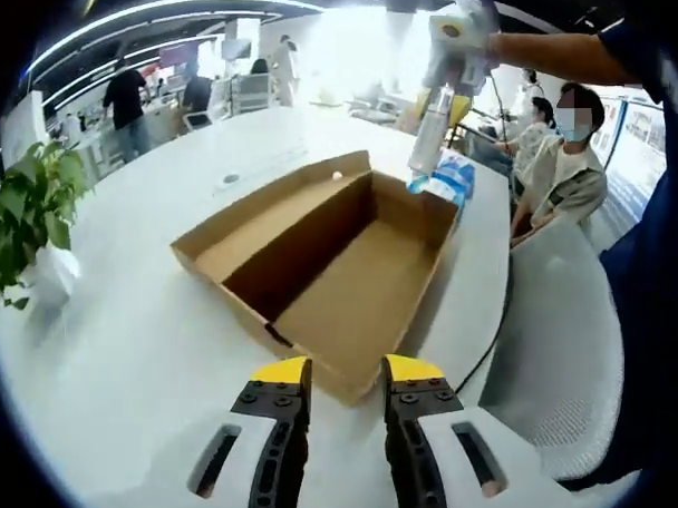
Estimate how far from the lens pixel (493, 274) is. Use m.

0.34

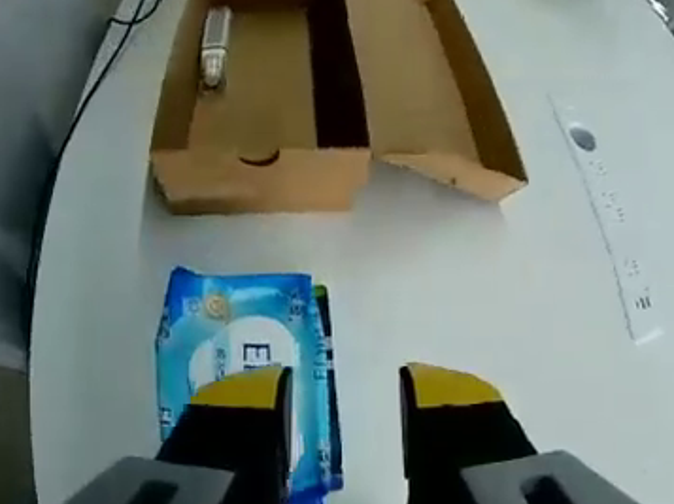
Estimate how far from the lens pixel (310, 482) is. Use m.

0.23

